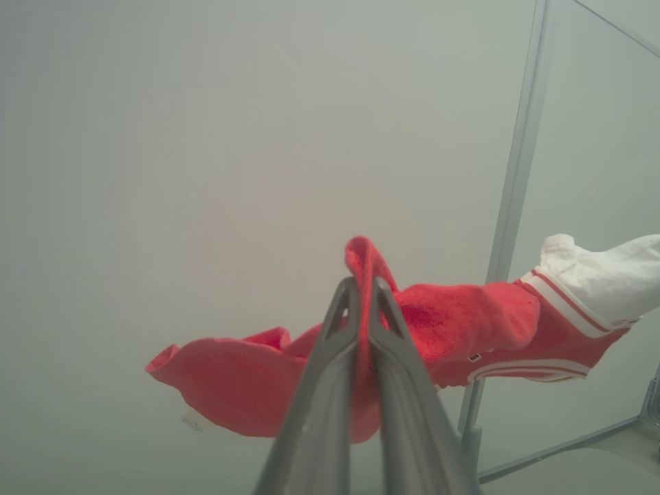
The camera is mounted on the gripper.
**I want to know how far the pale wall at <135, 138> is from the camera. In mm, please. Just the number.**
333

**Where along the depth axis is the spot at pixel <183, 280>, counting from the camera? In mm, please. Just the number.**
367

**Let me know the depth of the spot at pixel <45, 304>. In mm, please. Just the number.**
360

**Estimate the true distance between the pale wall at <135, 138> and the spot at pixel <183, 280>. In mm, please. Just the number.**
143

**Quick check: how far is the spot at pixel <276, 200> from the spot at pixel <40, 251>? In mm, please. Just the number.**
242

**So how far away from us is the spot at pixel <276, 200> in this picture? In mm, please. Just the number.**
371

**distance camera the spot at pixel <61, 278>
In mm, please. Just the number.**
357

